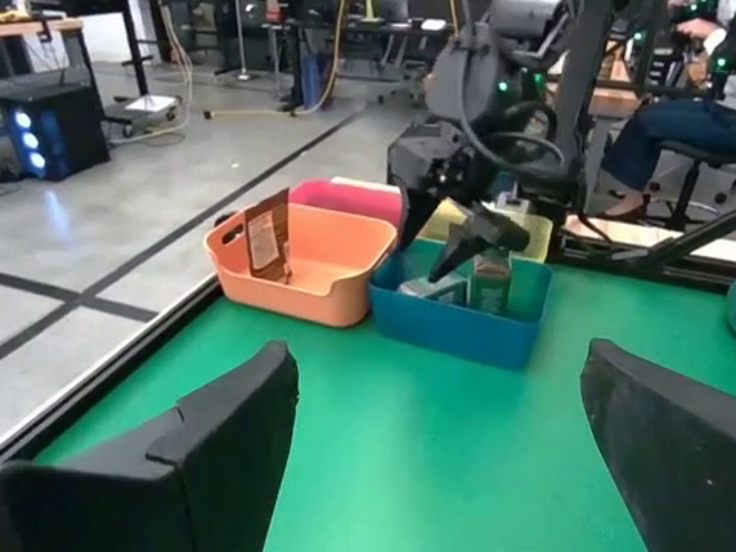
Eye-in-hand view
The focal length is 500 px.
Range to the point at (x=108, y=140)?
Around 396.8cm.
Which object lies further away from the lens, the point at (x=186, y=28) or the point at (x=302, y=463)?
The point at (x=186, y=28).
Depth reading at the point at (x=466, y=111)?
Around 41.0cm.
Estimate the distance from the camera to the point at (x=216, y=422).
Around 6.9cm.
